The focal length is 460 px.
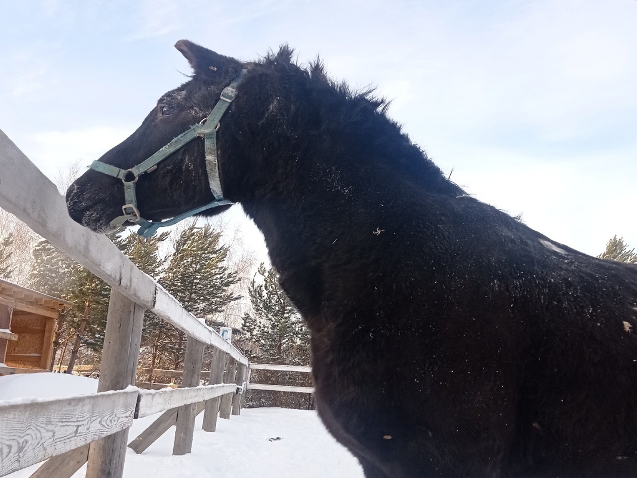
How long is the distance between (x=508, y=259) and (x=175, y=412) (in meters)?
4.54

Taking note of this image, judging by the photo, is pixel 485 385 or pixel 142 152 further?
pixel 142 152

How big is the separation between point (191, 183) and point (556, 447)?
2.12 meters

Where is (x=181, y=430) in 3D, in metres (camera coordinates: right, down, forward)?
(-1.54, 2.14, 5.09)

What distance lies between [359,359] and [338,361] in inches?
4.4

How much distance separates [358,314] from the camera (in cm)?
203

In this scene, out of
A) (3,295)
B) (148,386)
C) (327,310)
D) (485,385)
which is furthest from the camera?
(148,386)

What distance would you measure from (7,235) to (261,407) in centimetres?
1512

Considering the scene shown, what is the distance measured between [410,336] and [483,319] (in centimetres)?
31

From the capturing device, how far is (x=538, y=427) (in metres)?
1.81

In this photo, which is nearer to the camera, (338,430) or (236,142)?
(338,430)

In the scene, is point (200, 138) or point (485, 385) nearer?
point (485, 385)

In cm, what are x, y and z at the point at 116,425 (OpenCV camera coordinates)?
(-102, 94, 229)

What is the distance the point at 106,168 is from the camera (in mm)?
2476

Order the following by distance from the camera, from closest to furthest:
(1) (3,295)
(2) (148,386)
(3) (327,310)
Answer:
(3) (327,310), (1) (3,295), (2) (148,386)

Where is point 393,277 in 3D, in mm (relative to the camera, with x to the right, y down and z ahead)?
(335, 171, 2046)

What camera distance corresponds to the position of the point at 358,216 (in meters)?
2.29

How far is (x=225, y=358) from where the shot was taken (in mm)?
7877

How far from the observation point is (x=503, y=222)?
2.35 m

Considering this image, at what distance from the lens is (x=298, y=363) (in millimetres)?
20456

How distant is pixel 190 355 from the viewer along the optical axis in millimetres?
5468

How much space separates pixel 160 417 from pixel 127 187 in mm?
3585

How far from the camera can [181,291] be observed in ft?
59.4
